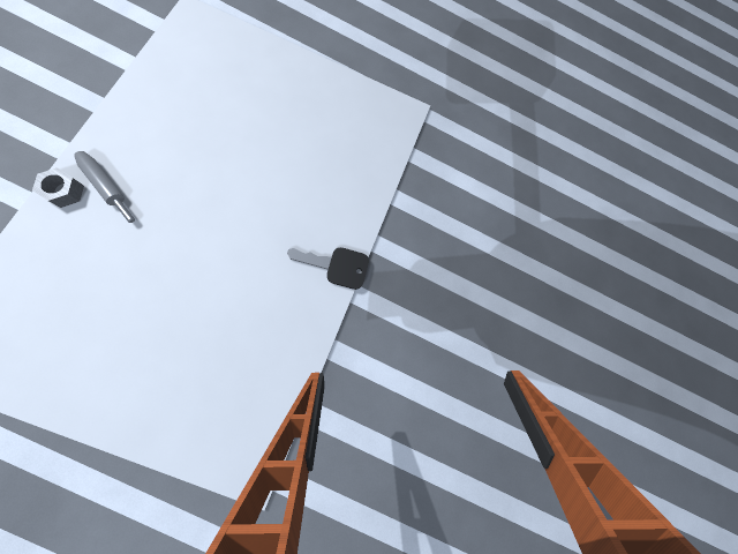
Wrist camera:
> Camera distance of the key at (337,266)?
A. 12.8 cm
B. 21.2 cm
B.
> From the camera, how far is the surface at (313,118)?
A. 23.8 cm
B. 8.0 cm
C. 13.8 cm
A.
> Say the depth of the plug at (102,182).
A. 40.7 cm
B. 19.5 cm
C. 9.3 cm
B.
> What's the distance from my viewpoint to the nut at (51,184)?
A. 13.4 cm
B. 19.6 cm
B.
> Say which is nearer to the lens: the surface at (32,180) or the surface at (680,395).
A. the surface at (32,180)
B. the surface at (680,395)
A.
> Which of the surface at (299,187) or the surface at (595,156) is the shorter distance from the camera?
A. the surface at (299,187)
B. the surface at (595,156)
A.
